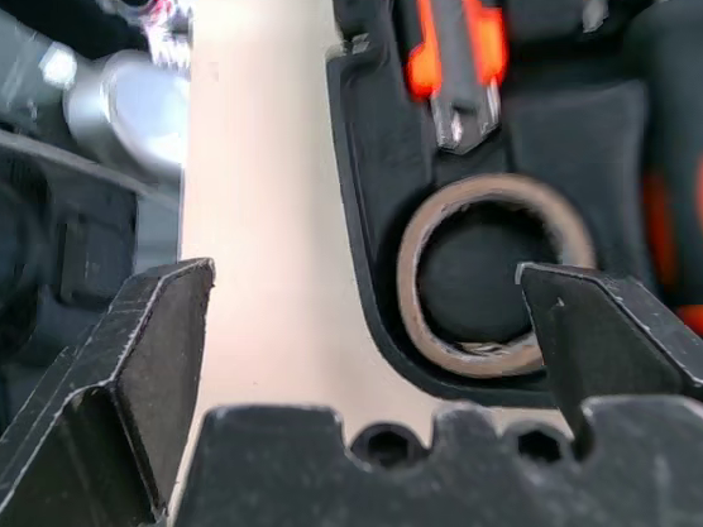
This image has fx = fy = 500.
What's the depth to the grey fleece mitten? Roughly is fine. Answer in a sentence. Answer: The camera can't see the grey fleece mitten from here.
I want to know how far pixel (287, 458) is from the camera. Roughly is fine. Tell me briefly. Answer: About 0.05 metres.
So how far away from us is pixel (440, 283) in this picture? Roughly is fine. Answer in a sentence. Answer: I'd say 0.14 metres.
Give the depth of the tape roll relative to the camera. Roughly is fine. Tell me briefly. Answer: About 0.14 metres.
